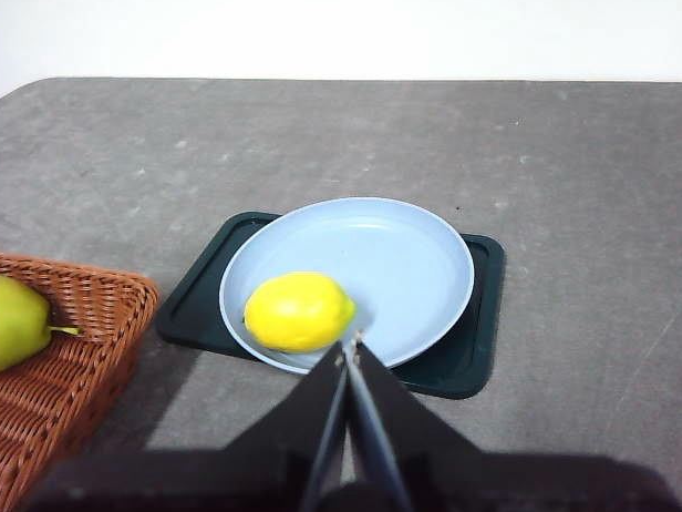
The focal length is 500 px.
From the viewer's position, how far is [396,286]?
15.86 inches

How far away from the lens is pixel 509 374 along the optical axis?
34.2 centimetres

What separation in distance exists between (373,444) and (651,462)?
10.83 inches

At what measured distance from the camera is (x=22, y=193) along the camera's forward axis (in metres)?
0.620

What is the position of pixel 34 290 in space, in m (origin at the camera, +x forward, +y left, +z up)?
(0.403, 0.244, -0.028)

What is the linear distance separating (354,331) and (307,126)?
0.363 meters

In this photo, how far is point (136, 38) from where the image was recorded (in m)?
0.825

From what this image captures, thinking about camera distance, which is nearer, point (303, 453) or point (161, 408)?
point (303, 453)

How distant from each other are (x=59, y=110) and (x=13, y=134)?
80mm

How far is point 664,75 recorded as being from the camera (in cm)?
61.7

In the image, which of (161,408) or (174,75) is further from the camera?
(174,75)

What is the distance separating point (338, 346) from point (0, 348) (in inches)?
13.54

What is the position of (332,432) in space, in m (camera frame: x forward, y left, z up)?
(0.095, 0.002, -0.034)

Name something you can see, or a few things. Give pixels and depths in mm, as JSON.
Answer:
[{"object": "black tray", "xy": [473, 360], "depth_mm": 345}, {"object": "pale blue plate", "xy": [406, 260], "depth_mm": 420}, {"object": "yellow lemon", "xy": [298, 310], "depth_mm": 337}, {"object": "brown wicker basket", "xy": [63, 371], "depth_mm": 391}]

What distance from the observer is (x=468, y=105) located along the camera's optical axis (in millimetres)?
640

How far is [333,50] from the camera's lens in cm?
73.2

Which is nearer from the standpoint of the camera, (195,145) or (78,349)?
(78,349)

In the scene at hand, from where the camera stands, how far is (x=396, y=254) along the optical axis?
1.405 ft
